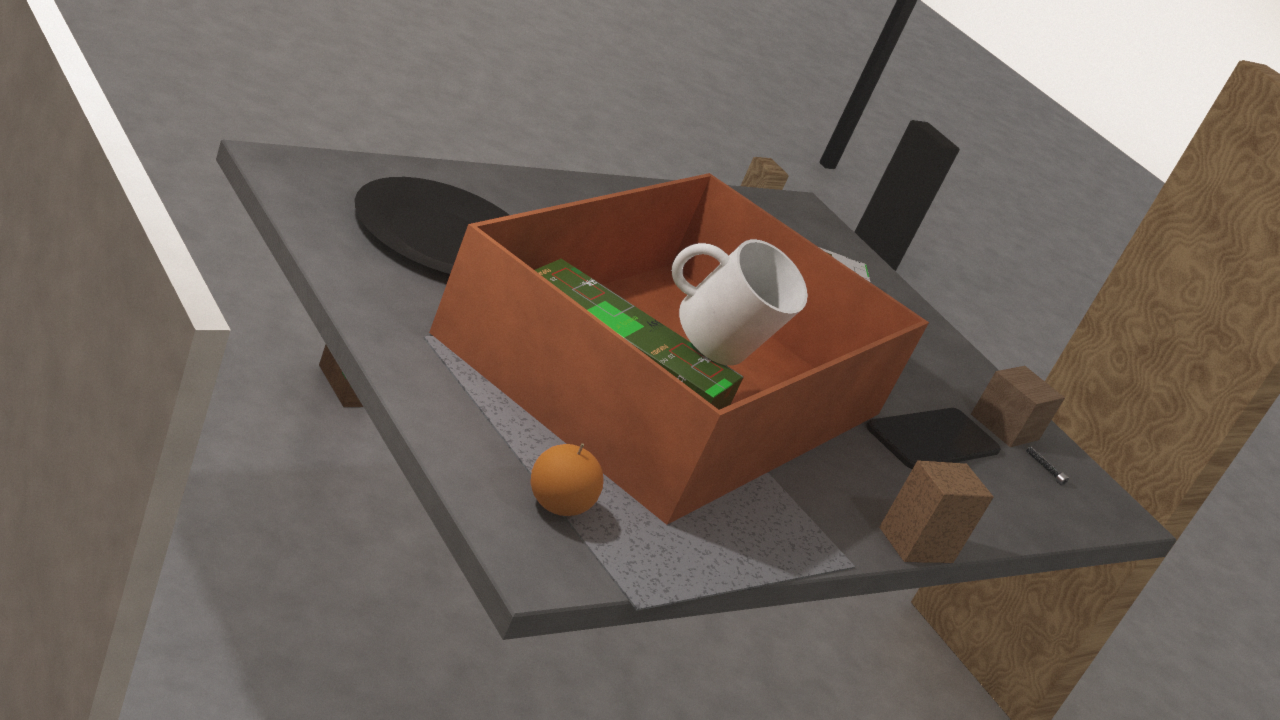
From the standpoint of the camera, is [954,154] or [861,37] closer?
[954,154]

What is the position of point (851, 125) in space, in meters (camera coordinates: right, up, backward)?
(0.648, 0.719, -4.768)

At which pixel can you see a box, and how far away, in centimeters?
(935, 512), 140.5 centimeters

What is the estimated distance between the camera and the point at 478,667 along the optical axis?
2.404 m

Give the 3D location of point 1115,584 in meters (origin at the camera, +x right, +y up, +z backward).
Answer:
(0.802, -0.378, -2.622)

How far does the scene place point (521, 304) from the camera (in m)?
1.380

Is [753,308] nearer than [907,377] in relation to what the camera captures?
Yes

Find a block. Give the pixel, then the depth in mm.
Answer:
(1017, 406), 1697 mm

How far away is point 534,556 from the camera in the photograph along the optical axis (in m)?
1.237

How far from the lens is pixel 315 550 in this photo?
2488 mm

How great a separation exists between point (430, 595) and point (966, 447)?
1.127 metres

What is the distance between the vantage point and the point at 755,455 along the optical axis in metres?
1.413

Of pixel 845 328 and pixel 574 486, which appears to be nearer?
pixel 574 486

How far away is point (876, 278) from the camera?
6.440 feet

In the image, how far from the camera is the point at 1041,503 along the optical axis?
162.8 cm

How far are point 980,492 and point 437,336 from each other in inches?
20.48

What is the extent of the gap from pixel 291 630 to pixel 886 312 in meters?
1.142

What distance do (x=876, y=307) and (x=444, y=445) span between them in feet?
1.733

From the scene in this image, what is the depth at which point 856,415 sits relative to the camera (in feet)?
5.219
